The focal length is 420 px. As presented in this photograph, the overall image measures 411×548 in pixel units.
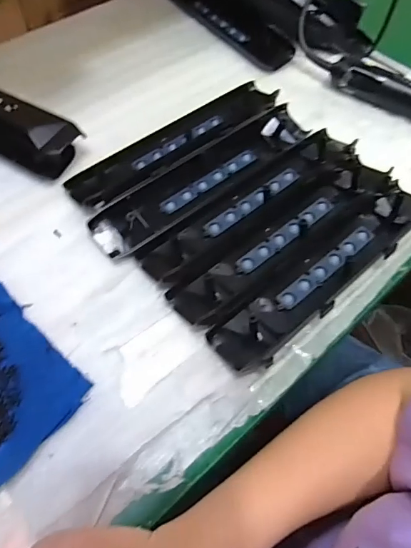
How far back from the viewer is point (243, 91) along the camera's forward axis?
518 mm

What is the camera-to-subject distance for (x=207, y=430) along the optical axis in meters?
0.32

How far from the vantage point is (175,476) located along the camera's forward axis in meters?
0.31

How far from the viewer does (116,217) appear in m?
0.40

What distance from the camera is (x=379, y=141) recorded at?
1.619 ft

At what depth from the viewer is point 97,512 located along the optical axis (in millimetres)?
287

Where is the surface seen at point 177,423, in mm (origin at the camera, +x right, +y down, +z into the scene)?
(-22, 115, 322)

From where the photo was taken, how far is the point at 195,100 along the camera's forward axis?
0.51m

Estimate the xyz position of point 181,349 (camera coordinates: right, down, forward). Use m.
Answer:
(-0.020, 0.063, 0.350)

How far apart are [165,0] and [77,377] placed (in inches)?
23.54

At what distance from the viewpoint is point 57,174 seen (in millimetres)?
438

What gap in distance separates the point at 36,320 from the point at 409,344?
85.0cm

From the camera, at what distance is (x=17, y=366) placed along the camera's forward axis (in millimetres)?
336

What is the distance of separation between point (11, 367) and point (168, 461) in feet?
0.47

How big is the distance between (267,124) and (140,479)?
39.5 centimetres

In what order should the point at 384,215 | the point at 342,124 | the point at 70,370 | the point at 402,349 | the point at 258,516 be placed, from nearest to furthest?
the point at 258,516, the point at 70,370, the point at 384,215, the point at 342,124, the point at 402,349

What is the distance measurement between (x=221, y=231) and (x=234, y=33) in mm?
352

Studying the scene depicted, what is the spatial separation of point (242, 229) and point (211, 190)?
62mm

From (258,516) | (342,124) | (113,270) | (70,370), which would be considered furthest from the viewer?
(342,124)

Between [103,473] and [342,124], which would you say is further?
[342,124]

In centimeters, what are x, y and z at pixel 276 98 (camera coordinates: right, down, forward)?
(8.6, -21.3, 50.6)

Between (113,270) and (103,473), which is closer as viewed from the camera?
(103,473)

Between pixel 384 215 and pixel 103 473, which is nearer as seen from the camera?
pixel 103 473
